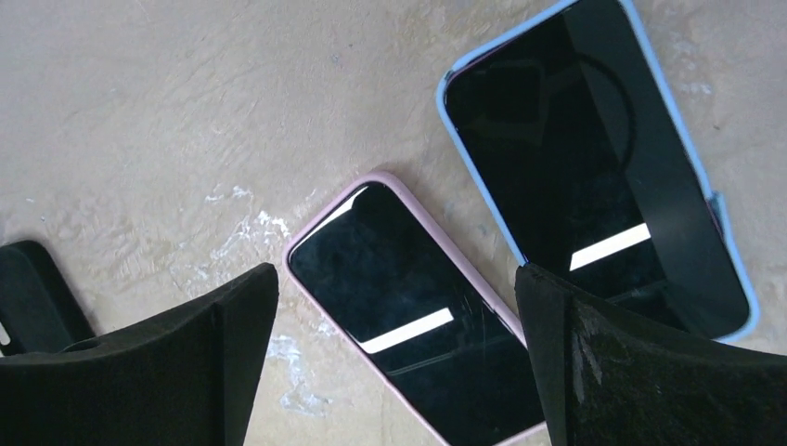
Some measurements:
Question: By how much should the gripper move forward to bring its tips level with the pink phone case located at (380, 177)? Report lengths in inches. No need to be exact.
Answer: 2 inches.

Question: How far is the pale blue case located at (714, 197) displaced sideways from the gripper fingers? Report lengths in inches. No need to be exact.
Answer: Right by 5 inches.

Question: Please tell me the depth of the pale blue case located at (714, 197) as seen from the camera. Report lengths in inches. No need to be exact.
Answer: 6 inches.

